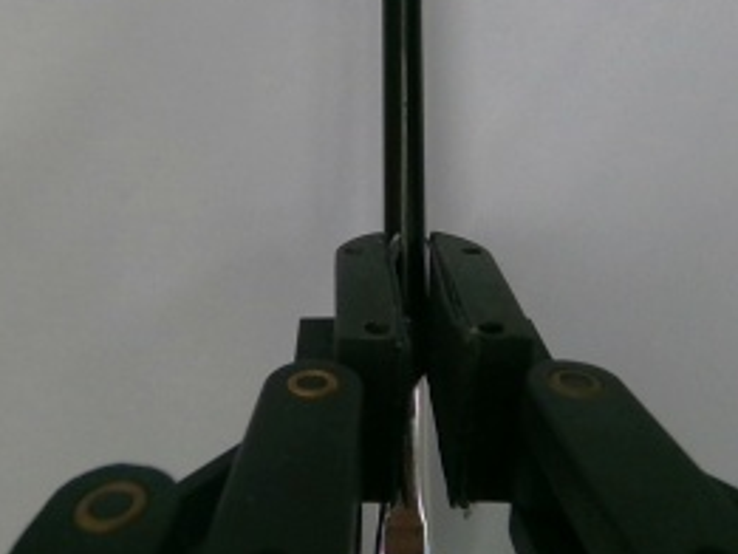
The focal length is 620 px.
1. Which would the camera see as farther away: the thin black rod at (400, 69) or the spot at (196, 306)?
spot at (196, 306)
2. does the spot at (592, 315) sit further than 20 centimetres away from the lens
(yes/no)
no
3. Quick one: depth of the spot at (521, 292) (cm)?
12.7
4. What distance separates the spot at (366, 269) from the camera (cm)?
9.2
